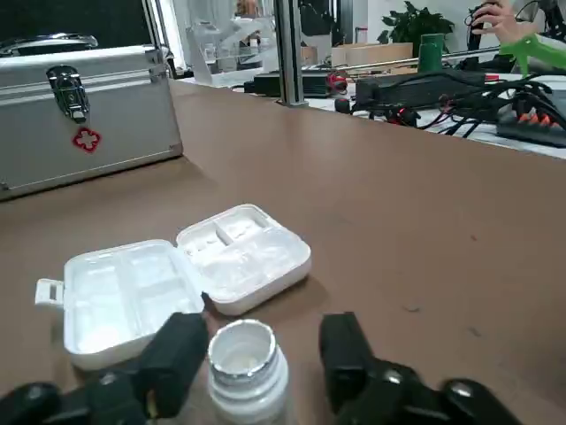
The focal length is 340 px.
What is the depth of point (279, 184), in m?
0.402
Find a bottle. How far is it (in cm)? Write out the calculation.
Pixel: (263, 398)
Edges: (209, 372), (288, 372)
Span in pixels = 288 - 209 = 79 px
Real span ~ 3.1 cm
Distance = focal length * real span / span in pixels = 340 * 3.1 / 79 = 13.3 cm
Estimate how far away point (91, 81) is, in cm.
42.5
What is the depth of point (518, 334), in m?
0.188
